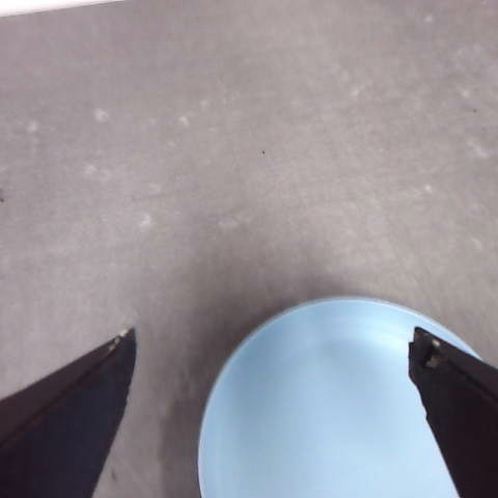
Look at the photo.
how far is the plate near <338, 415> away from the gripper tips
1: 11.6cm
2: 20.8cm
2: 20.8cm
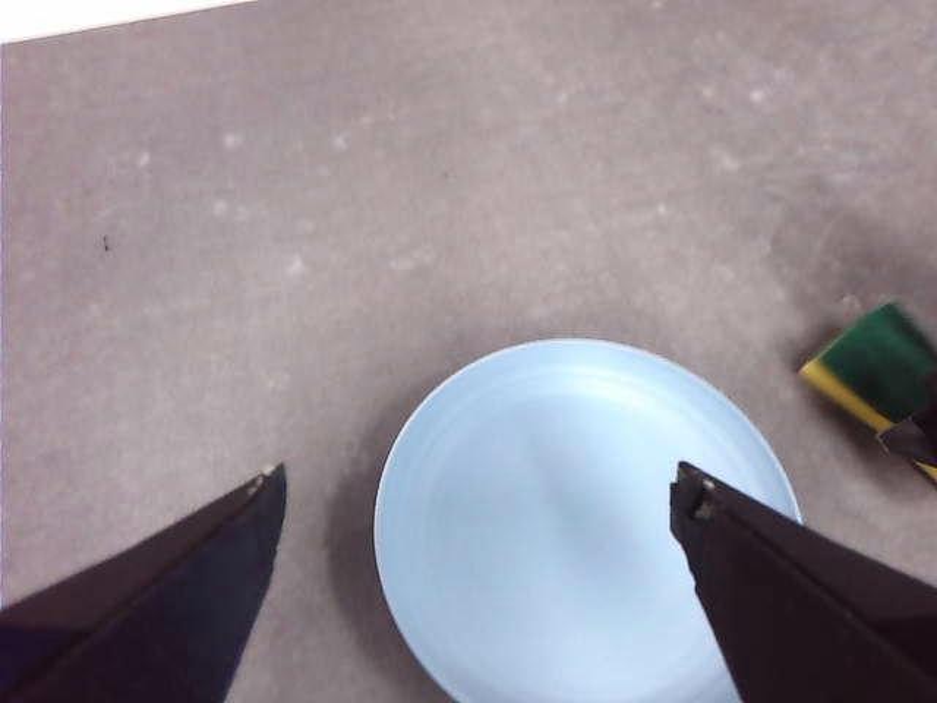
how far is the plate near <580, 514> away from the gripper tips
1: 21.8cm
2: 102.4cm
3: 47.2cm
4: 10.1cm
1: 21.8cm
